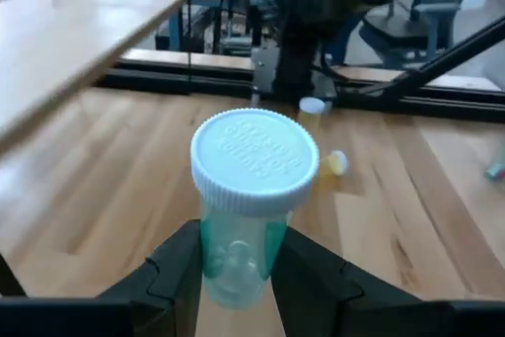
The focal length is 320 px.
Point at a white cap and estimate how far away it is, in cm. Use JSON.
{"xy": [253, 149], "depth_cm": 7.0}
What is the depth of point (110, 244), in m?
0.276
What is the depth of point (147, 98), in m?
0.491
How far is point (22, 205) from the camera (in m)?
0.310
